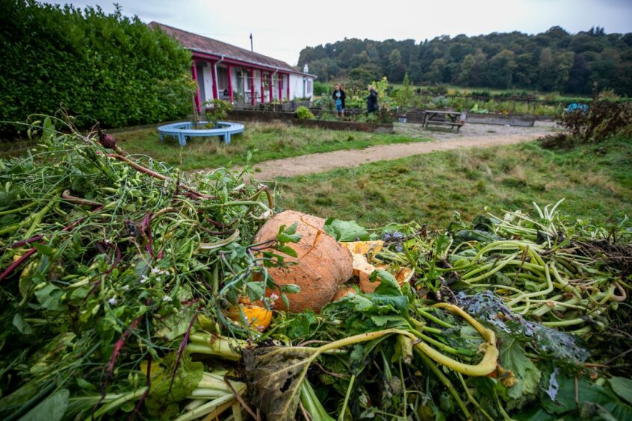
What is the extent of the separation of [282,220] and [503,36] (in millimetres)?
82318

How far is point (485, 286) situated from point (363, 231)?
31.8 inches

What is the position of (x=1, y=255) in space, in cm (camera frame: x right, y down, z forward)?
(-125, 18, 113)

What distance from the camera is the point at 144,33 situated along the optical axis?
1075 centimetres

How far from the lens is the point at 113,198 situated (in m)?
1.49

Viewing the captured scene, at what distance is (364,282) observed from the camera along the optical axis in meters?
1.74

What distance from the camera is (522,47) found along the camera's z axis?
53.4 metres

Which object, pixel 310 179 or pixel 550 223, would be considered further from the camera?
pixel 310 179

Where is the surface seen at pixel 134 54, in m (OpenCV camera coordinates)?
(-6.63, -5.70, 10.38)

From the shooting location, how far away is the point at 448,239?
193 cm

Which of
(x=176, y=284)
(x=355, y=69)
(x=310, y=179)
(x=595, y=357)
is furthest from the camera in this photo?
(x=355, y=69)

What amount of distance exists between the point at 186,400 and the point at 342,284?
0.99m

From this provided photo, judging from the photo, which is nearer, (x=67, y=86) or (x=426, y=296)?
(x=426, y=296)

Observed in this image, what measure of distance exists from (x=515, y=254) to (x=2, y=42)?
454 inches

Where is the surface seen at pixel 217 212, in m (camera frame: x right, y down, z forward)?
(-0.57, 0.01, 1.62)

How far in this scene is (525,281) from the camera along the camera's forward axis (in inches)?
64.0

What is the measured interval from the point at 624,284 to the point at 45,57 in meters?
12.0

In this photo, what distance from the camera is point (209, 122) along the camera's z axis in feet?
33.9

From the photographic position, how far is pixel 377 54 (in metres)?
67.0

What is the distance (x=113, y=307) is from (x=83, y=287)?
4.9 inches

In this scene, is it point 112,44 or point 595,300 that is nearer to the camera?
point 595,300

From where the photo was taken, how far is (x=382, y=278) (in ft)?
4.60

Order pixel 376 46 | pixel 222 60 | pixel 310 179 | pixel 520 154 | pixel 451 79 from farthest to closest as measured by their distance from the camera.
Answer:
pixel 376 46 > pixel 451 79 > pixel 222 60 > pixel 520 154 > pixel 310 179
